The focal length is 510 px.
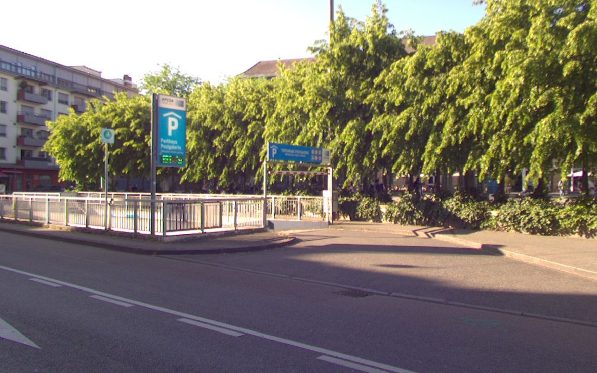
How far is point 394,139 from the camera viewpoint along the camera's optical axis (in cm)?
1735

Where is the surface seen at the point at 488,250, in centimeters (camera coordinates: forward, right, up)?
(1226, 453, -148)

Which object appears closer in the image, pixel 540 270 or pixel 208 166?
pixel 540 270

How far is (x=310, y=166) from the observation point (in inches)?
881

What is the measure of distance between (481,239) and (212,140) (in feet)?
59.3

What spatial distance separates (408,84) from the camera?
54.3 ft

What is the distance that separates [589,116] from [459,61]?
5.03m

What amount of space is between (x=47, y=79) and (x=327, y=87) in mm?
60791

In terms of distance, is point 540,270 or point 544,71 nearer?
point 540,270

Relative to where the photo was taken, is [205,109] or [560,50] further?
[205,109]

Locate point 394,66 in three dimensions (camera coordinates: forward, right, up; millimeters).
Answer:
(18448, 3497, 4254)

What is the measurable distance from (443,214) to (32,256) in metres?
12.3

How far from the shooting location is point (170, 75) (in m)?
56.3

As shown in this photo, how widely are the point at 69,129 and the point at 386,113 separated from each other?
24396 mm

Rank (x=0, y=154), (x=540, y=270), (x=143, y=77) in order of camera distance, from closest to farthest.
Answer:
(x=540, y=270) → (x=143, y=77) → (x=0, y=154)

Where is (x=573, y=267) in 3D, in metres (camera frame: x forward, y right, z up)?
(9.46, 5.04, -1.45)

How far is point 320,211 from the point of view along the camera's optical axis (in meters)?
22.8

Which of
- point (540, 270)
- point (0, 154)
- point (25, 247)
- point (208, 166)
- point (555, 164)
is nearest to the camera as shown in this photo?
point (540, 270)

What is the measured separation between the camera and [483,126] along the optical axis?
50.9ft

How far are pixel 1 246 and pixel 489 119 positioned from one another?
13.9 m

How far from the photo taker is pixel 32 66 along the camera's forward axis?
65.2m

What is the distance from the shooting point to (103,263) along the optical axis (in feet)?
34.2

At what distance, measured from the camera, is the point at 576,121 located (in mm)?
12908
